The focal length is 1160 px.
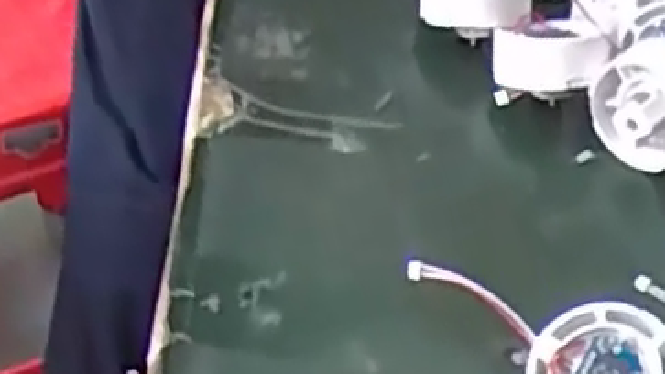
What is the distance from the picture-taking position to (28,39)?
3.421 ft

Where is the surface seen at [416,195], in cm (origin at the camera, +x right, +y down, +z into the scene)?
(3.7, 0.4, 51.2)

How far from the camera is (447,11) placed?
0.577 m

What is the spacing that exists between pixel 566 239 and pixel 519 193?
3.3cm

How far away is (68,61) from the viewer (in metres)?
1.014

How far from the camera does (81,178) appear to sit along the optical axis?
3.324ft

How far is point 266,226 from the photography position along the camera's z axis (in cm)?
49.6

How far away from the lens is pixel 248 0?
1.975 feet

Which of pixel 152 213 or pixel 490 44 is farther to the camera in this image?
pixel 152 213

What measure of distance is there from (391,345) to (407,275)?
0.031m

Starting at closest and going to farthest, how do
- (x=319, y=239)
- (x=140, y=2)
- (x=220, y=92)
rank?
(x=319, y=239) → (x=220, y=92) → (x=140, y=2)

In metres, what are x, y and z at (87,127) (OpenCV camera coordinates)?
(-0.212, -0.051, 1.009)

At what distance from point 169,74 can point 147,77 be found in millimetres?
26

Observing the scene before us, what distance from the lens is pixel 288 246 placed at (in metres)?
0.487

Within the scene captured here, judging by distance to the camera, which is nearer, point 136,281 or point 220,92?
point 220,92

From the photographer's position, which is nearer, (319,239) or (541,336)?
(541,336)

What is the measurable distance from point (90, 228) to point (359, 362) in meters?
0.621

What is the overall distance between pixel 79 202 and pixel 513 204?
58.5 centimetres

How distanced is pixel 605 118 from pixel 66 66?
23.57 inches

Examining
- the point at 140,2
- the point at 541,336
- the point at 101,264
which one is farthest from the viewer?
the point at 101,264

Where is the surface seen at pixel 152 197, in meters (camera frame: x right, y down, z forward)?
(-0.155, 0.009, 1.004)

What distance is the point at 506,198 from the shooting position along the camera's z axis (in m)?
0.526

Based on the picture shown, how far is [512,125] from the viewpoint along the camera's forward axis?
21.90 inches
